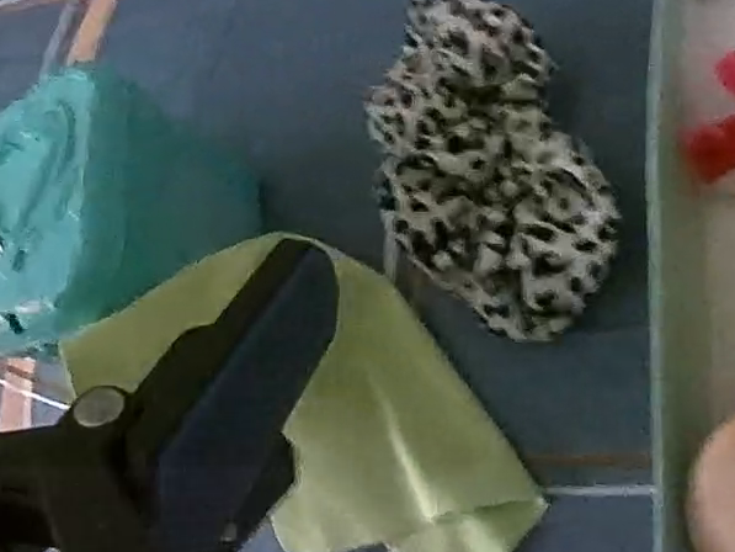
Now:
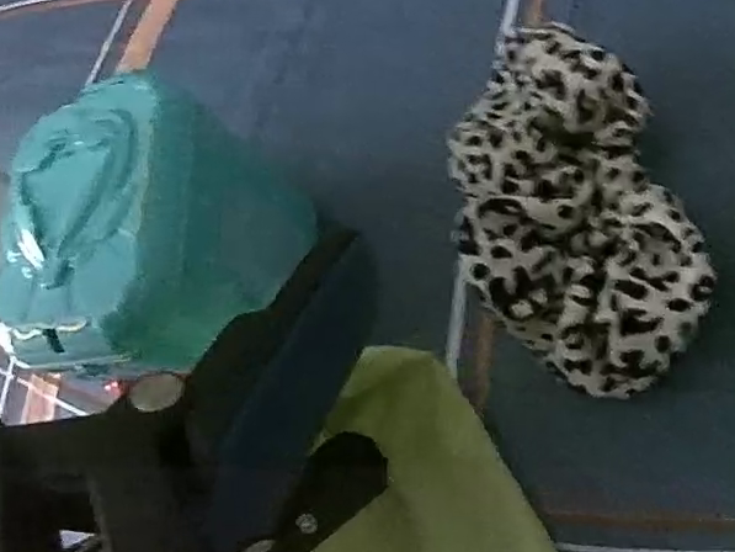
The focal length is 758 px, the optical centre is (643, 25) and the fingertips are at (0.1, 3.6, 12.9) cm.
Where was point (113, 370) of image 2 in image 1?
[69, 350]
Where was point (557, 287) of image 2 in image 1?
[473, 236]
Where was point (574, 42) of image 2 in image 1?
[476, 2]
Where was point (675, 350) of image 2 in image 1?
[587, 291]
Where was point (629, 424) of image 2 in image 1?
[550, 365]
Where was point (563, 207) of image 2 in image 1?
[474, 159]
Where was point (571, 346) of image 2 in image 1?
[490, 292]
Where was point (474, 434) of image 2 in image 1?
[429, 355]
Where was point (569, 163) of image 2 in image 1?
[478, 117]
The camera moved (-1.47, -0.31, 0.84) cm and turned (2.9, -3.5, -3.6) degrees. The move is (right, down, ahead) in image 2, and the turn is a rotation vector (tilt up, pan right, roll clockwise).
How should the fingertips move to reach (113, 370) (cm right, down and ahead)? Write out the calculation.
Match in image 1: (69, 350)
Lens distortion: too large to triangulate
Depth ≈ 14.0 cm
Right of the camera ≈ -13.2 cm
Down from the camera ≈ 8.6 cm
Offset = (right, down, depth) − fingertips = (-13.2, 8.6, 14.0) − (0.1, 3.6, 12.9) = (-13.3, 5.0, 1.1) cm
Between the fingers? no
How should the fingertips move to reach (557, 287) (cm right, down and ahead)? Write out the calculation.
Match in image 1: (473, 236)
Lens distortion: too large to triangulate
Depth ≈ 17.8 cm
Right of the camera ≈ -2.1 cm
Down from the camera ≈ 6.4 cm
Offset = (right, down, depth) − fingertips = (-2.1, 6.4, 17.8) − (0.1, 3.6, 12.9) = (-2.2, 2.8, 4.9) cm
Between the fingers? no
